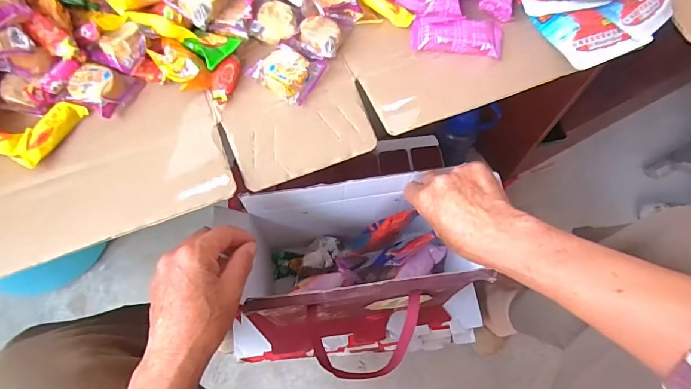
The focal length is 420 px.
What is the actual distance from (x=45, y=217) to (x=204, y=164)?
5.43 inches

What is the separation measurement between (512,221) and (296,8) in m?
0.291

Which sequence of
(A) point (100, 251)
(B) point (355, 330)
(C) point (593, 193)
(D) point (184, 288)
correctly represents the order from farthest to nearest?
(C) point (593, 193) → (A) point (100, 251) → (B) point (355, 330) → (D) point (184, 288)

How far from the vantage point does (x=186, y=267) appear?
0.330 metres

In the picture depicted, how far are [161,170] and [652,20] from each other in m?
0.531

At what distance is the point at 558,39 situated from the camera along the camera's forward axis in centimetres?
44.9

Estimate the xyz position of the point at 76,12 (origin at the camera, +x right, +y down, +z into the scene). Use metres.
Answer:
(-0.251, -0.170, 0.395)

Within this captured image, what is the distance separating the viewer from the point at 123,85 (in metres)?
0.394

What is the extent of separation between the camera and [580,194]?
942 mm

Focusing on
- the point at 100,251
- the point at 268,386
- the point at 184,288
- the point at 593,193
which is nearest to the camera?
the point at 184,288

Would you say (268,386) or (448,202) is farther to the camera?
(268,386)

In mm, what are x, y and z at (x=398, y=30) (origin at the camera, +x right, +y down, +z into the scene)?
(56, -171, 446)

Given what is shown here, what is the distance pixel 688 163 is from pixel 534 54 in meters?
0.729

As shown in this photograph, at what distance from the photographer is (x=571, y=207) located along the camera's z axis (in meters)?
0.929

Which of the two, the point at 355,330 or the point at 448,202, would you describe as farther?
the point at 355,330

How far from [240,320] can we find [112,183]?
0.355 metres

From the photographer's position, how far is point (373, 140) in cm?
42.4

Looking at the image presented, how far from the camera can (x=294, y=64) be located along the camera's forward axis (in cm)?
40.1

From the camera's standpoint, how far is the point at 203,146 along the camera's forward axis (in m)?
0.389

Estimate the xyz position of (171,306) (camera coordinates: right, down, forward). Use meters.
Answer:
(-0.132, 0.085, 0.317)

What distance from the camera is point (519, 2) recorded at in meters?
0.459

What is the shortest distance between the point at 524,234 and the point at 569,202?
0.683 m

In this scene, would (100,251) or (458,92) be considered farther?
(100,251)
